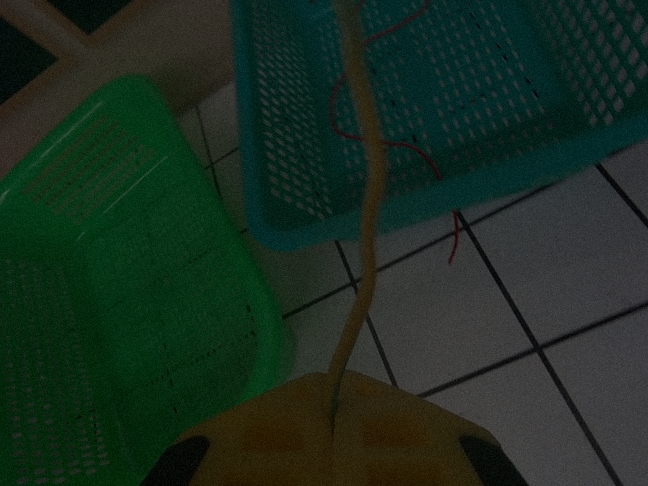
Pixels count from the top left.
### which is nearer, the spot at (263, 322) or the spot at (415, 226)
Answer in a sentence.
It's the spot at (263, 322).

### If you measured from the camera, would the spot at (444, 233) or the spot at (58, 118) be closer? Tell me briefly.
Going with the spot at (444, 233).

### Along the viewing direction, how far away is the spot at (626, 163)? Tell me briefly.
Estimated at 10.9 inches.

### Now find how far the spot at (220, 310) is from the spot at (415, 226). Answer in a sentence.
It comes to 7.6 inches.

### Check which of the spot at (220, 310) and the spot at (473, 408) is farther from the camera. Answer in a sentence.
My answer is the spot at (220, 310).

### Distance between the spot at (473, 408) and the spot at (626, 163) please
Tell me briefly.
Roughly 7.9 inches.

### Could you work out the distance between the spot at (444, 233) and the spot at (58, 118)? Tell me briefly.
Estimated: 18.9 inches.

